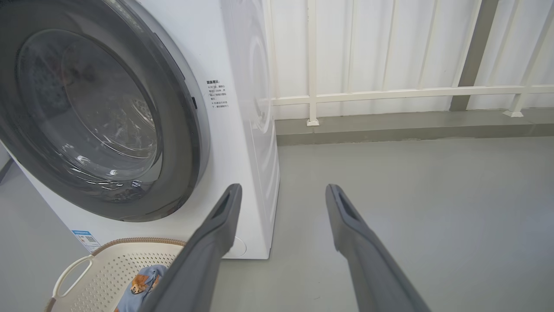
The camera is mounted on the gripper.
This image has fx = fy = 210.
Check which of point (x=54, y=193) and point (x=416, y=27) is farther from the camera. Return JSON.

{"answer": "point (x=416, y=27)"}

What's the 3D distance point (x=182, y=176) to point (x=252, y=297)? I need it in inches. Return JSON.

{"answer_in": 13.3}

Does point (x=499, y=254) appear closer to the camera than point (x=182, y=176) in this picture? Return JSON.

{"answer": false}

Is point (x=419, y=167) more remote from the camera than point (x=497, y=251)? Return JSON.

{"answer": true}

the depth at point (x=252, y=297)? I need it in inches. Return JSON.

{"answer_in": 19.7}

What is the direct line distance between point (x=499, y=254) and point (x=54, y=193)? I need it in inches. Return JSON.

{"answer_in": 44.5}

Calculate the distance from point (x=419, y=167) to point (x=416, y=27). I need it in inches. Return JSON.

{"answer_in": 25.8}

